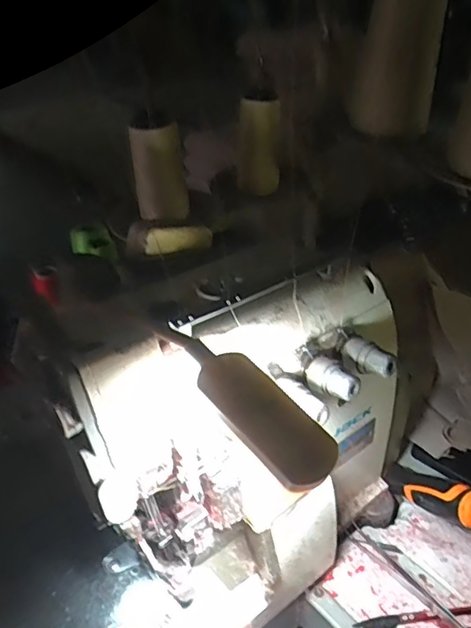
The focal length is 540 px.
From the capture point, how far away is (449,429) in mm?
518

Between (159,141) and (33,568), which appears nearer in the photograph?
(33,568)

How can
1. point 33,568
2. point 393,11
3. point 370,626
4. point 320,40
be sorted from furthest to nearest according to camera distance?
1. point 320,40
2. point 393,11
3. point 370,626
4. point 33,568

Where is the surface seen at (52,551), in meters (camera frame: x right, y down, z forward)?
(-0.112, 0.146, 0.326)

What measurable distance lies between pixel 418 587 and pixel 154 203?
44.0 cm

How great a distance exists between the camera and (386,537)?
0.44 m

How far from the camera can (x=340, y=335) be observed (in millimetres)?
354

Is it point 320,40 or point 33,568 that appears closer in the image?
point 33,568

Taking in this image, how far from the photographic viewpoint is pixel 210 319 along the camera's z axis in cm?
31.2

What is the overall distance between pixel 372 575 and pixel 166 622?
0.19 m

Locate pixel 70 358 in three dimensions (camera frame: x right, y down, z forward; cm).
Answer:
(-7.8, 2.2, 26.2)

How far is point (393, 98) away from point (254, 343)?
0.39 metres

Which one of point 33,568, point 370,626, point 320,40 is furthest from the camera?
point 320,40

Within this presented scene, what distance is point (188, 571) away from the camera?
30.3 centimetres

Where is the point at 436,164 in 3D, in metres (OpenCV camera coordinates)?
(0.213, -0.157, 0.579)

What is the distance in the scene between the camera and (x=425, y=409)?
54.8 cm

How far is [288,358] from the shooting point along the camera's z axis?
0.34 meters

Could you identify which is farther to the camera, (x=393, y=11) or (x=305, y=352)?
(x=393, y=11)

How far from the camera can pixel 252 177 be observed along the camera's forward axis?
0.66m

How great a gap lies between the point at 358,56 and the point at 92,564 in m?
0.55

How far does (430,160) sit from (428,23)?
128 mm

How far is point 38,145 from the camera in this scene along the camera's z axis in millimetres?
2674

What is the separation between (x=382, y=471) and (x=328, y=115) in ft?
1.37
